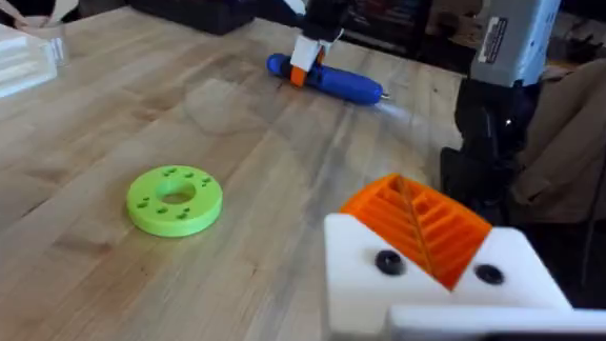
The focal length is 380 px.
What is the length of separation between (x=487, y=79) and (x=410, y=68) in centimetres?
44.3

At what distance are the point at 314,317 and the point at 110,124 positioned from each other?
0.352 meters

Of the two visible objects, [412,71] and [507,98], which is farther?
[412,71]

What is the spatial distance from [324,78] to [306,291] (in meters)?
0.412

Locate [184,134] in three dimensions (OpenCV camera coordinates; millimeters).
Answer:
(-154, -47, 498)

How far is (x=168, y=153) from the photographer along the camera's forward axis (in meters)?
0.460

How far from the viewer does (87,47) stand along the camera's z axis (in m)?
0.646

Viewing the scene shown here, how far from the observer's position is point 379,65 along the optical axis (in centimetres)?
83.5

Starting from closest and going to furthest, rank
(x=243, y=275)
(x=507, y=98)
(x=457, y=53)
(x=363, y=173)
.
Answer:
(x=243, y=275) → (x=507, y=98) → (x=363, y=173) → (x=457, y=53)

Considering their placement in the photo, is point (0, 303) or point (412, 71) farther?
point (412, 71)

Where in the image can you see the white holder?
(433, 285)

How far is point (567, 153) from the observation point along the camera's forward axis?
112.2cm

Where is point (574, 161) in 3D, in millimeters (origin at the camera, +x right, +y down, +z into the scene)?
(795, -26, 1117)

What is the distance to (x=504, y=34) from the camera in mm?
411

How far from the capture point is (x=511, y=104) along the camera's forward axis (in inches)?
16.70

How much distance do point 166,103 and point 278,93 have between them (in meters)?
0.184

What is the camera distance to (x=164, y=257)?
339 mm

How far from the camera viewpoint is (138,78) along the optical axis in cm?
59.5
